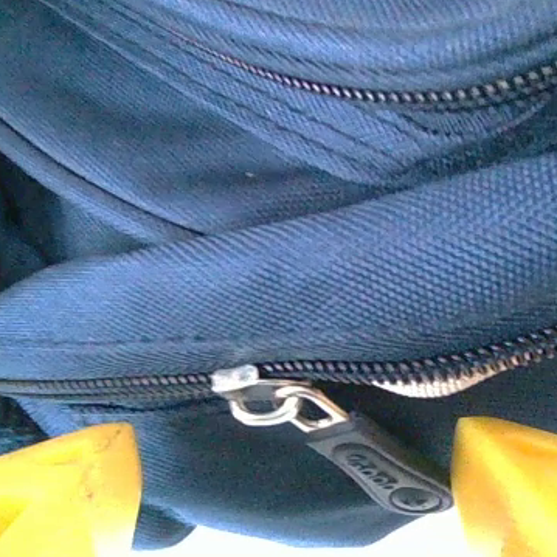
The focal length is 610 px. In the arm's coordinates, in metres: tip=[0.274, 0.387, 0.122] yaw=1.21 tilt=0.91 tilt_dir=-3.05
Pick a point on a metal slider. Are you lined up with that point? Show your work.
Metal slider: pixel (241, 384)
Spot straight below the gripper: (296, 449)
Offset right in the picture: about -0.004 m
Offset up in the picture: about 0.009 m
Picture right, in the arm's axes = (cos(yaw), sin(yaw)) = (cos(1.21), sin(1.21)) = (0.353, 0.936)
Picture up, in the arm's axes = (-sin(yaw), cos(yaw)) = (-0.936, 0.353)
Move = offset right * picture right + offset up * picture up = -0.004 * (0.353, 0.936) + 0.009 * (-0.936, 0.353) = (-0.010, -0.001) m
New position = tip + move = (0.274, 0.387) + (-0.010, -0.001) = (0.264, 0.386) m
Distance to move = sqrt((-0.010)^2 + (-0.001)^2) = 0.010 m
Lined up (within 0.02 m)? 0.010 < 0.02, so yes
